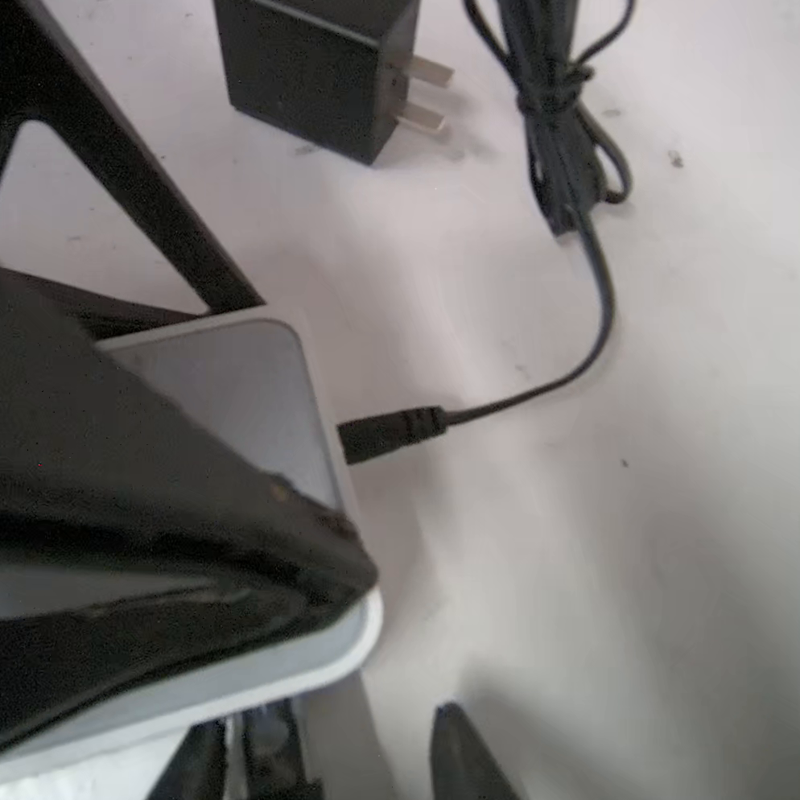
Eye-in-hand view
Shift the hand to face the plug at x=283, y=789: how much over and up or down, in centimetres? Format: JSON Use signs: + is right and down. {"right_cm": -0.8, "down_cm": 1.1}
